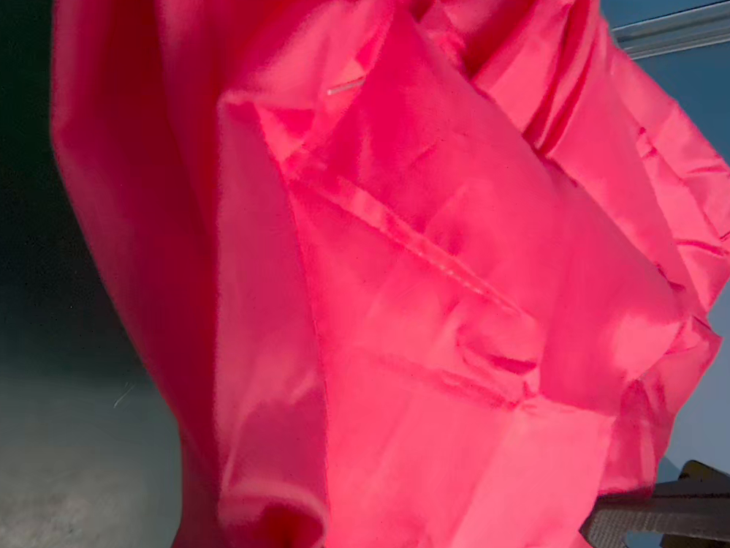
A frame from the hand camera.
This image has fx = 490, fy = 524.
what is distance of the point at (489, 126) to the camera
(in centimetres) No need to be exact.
The camera is 13 centimetres from the point at (489, 126).
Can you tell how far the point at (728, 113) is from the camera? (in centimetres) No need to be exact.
Somewhere near 69 centimetres.
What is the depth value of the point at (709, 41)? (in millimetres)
I'd estimate 698 millimetres.
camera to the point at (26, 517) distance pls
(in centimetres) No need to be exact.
Roughly 24 centimetres.
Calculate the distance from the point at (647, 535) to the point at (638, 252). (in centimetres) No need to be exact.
approx 11 centimetres
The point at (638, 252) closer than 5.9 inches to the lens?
no
